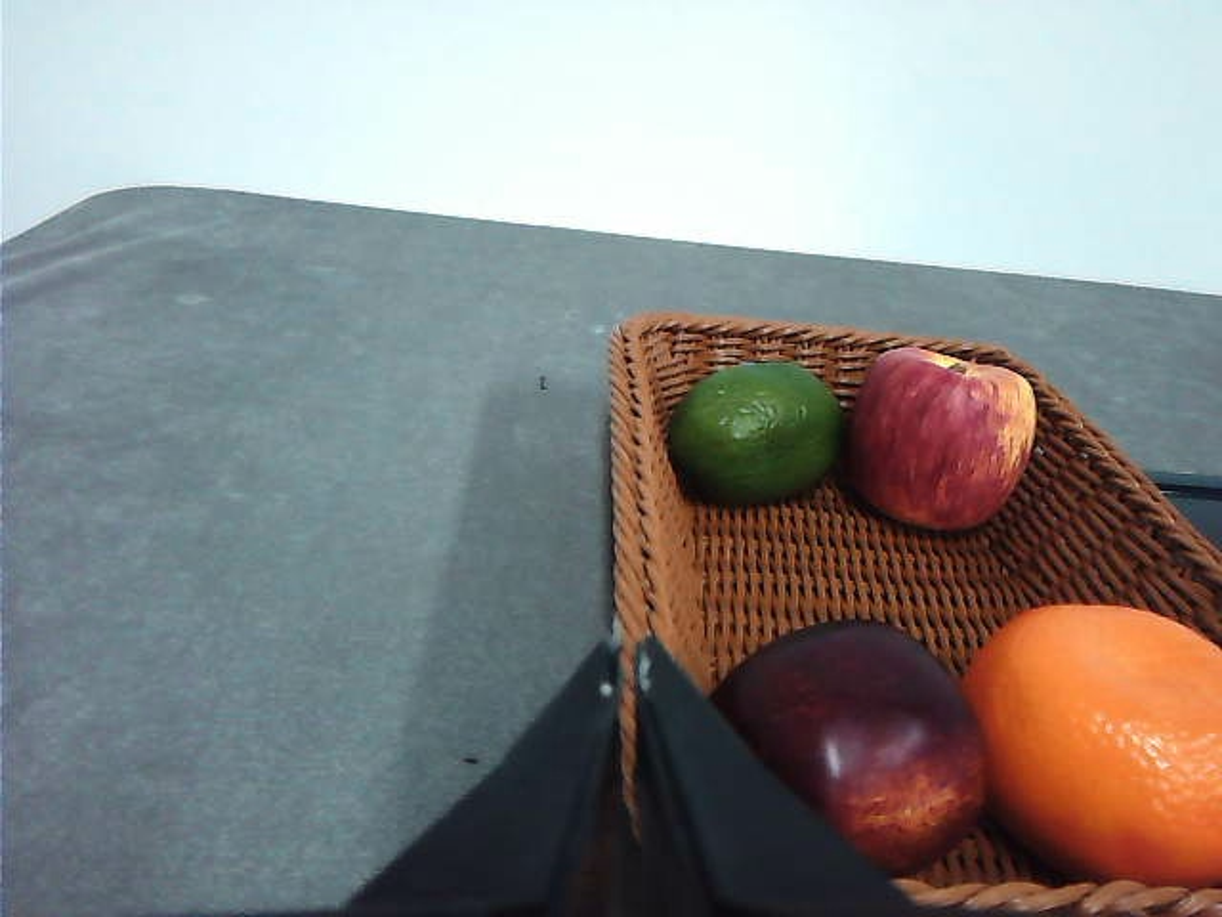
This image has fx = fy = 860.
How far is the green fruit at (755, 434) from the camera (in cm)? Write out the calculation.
Real span ≈ 5.7 cm
Edges: (751, 363), (760, 500)
Apparent span = sqrt((760 - 751)^2 + (500 - 363)^2) = 137 px
Depth = focal length * real span / apparent span = 860 * 5.7 / 137 = 35.8 cm
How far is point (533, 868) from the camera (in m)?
0.073
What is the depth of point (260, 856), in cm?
22.3
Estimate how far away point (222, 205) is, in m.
0.670
